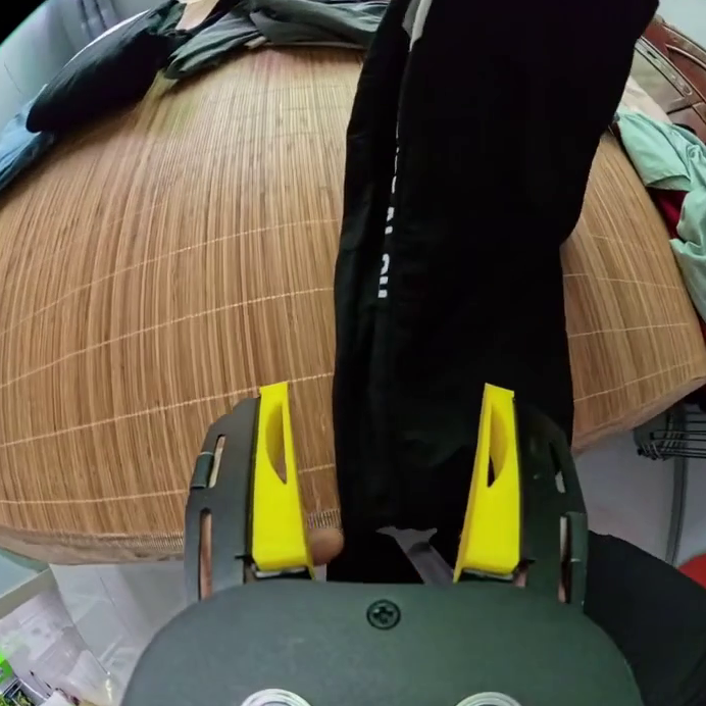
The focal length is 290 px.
Depth estimate for the spot at (474, 551), please. Roughly is fine.
Answer:
Estimated at 5 centimeters.
Say whether the spot at (599, 434) is located less than 30 centimeters from the camera that shot this. Write 1 for yes and 0 for no.
Answer:
1
Could you check which is nearer to the camera, the spot at (317, 323) or the spot at (594, 275)?
Answer:
The closer one is the spot at (317, 323).
What distance separates the spot at (189, 356) from the camera? Roughly is fine.
Answer:
18 centimeters, roughly.
I'm wondering how far the spot at (189, 356) is from the spot at (474, 551). Roughly is fine.
Answer:
Around 19 centimeters, point to point.
